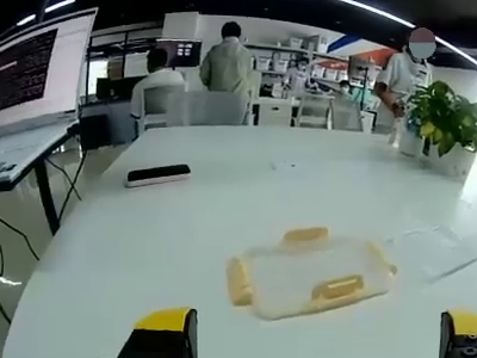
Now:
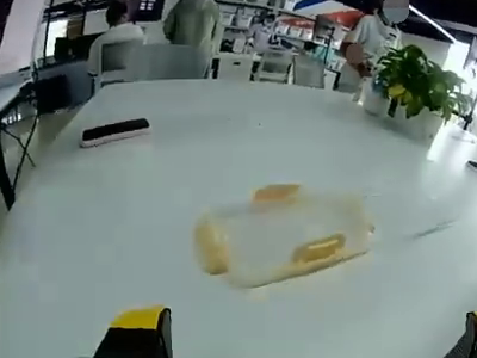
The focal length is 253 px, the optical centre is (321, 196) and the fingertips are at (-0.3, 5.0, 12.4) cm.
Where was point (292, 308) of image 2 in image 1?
[309, 340]
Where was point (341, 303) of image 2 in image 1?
[357, 338]
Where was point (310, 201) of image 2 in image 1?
[334, 243]
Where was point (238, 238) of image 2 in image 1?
[264, 275]
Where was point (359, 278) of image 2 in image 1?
[377, 316]
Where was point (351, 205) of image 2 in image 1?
[372, 248]
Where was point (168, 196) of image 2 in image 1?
[204, 236]
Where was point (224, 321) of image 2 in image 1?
[245, 347]
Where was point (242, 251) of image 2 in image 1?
[267, 287]
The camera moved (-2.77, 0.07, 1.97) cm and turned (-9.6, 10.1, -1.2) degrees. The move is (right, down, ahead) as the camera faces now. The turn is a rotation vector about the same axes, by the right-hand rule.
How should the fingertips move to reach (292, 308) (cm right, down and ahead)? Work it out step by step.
Match in image 1: (309, 340)
Lens distortion: large, but it mostly cancels out here
Without the rotation = (309, 340) rotated by (9.6, -10.1, 1.2) degrees = (264, 290)
Parallax in x = 264 - 292 = -28 px
Pixels from centre = 264 - 321 = -57 px
Depth = (focal length * move right - pixels from centre * move ahead) / parallax = (253 * (-2.77) - (-57) * 1.97) / (-28) = (-700.81 - (-112.29)) / (-28) = -588.52 / (-28) = 21.0 cm
Right of the camera ≈ -2.6 cm
Down from the camera ≈ 10.0 cm
Offset = (right, down, depth) - fingertips = (-2.6, 10.0, 21.0) - (-0.3, 5.0, 12.4) = (-2.3, 5.0, 8.6) cm
Between the fingers? no
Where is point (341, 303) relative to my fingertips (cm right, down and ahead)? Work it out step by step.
Match in image 1: (357, 338)
Lens distortion: too large to triangulate
Depth by eye ≈ 21.7 cm
Right of the camera ≈ 1.8 cm
Down from the camera ≈ 9.8 cm
Offset = (right, down, depth) - fingertips = (1.8, 9.8, 21.7) - (-0.3, 5.0, 12.4) = (2.1, 4.8, 9.3) cm
Between the fingers? no
